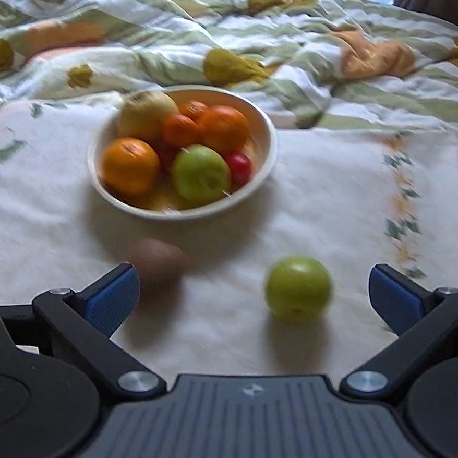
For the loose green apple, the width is 51 mm.
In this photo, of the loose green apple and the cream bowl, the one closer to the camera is the loose green apple.
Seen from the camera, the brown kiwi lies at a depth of 289 mm.
